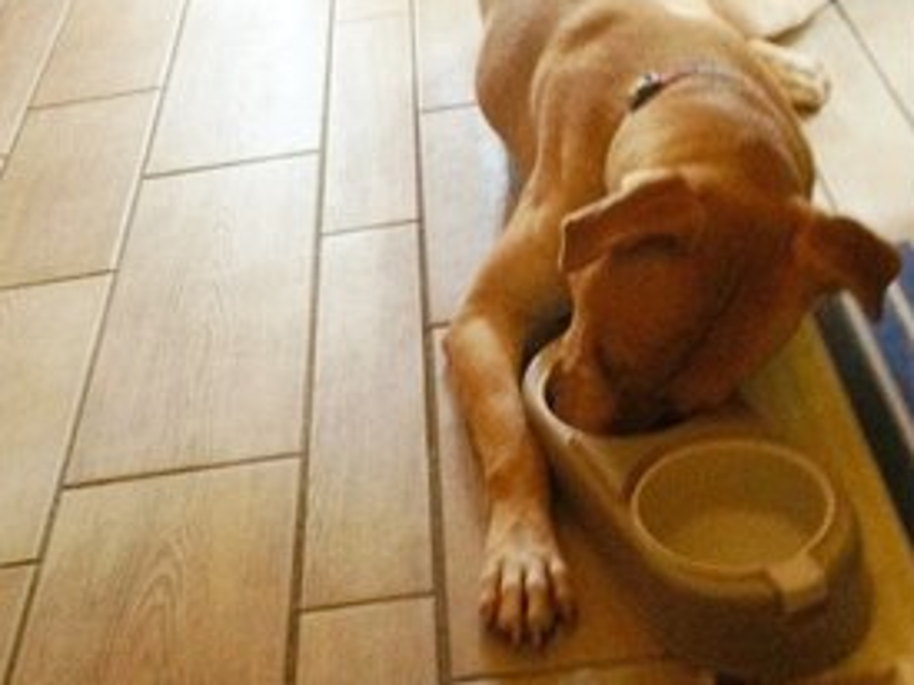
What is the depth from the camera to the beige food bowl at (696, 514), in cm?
126.8
